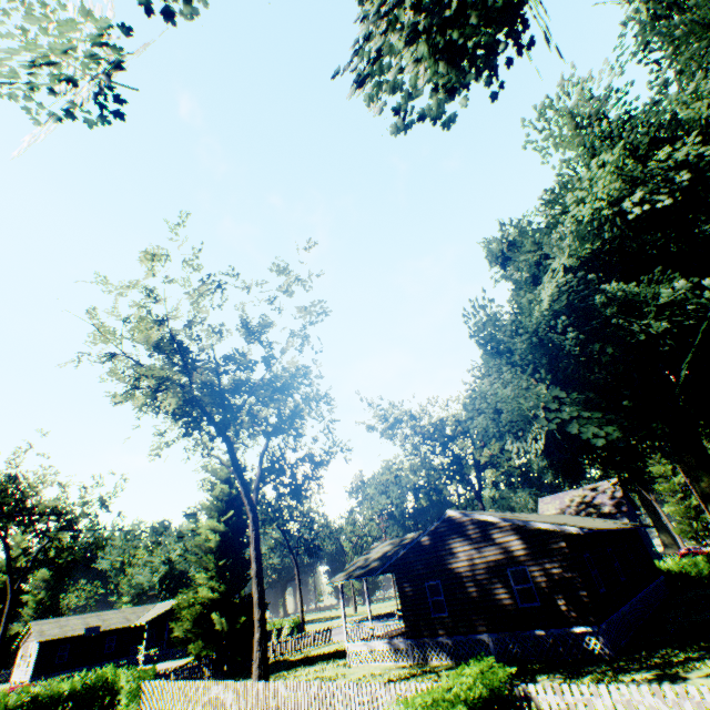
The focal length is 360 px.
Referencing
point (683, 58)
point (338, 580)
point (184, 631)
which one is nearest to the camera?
point (683, 58)

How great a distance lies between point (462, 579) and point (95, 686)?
2219 centimetres

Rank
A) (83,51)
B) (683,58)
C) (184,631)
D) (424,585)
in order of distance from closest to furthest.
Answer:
(83,51) < (683,58) < (424,585) < (184,631)

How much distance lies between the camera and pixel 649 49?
45.6 ft

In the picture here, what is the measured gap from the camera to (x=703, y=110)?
18.9 m

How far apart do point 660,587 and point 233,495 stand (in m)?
33.7

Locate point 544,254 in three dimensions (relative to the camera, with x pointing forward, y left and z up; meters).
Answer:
(23.48, -12.51, 6.64)

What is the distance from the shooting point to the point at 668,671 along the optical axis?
1181 cm

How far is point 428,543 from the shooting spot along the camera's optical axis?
20.8 meters

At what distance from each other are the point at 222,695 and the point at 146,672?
8.72 m

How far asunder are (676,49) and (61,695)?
43617mm

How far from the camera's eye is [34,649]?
42.4m

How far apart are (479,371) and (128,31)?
25926mm

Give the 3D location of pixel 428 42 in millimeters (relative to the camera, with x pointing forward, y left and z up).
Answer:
(6488, -1348, 5708)

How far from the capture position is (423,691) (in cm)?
744

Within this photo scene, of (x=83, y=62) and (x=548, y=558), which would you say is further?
(x=548, y=558)

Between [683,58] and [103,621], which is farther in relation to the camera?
[103,621]

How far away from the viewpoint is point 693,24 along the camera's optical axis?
12039 millimetres

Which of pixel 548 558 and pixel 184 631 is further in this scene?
pixel 184 631

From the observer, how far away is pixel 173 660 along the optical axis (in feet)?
143

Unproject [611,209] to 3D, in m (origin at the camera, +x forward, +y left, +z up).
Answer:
(16.11, -11.65, 6.62)

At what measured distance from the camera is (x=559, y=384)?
928 inches

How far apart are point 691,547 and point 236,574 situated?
64861 millimetres
